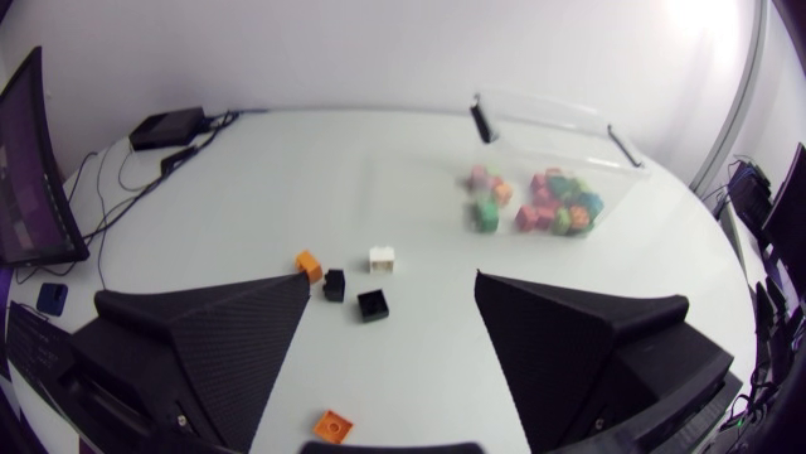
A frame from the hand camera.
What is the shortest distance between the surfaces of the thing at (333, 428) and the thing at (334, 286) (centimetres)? 13.8
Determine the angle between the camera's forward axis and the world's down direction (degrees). 40
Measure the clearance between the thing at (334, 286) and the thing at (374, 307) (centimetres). 1.8
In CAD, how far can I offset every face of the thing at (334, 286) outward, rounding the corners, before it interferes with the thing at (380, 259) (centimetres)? 3.8
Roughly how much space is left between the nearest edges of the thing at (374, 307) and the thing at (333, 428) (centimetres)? 11.5
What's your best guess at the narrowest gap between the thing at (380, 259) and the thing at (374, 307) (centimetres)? 4.0
